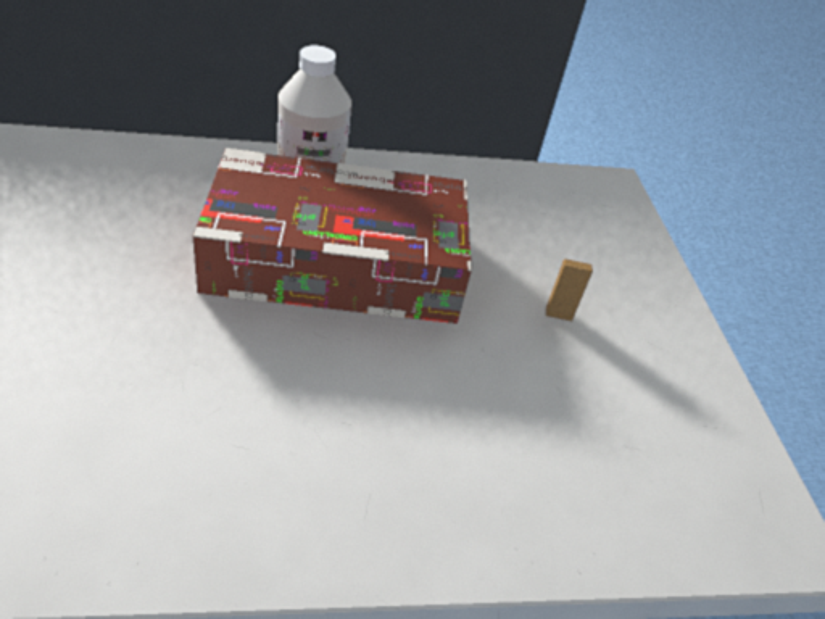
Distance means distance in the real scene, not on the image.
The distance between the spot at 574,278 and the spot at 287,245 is 237mm.
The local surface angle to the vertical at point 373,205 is 90 degrees.
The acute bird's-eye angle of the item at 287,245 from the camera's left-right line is 1 degree.
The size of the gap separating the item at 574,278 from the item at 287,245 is 79mm.
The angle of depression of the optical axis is 44 degrees.
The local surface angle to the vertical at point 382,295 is 0 degrees.
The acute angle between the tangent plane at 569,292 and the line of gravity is 0 degrees.
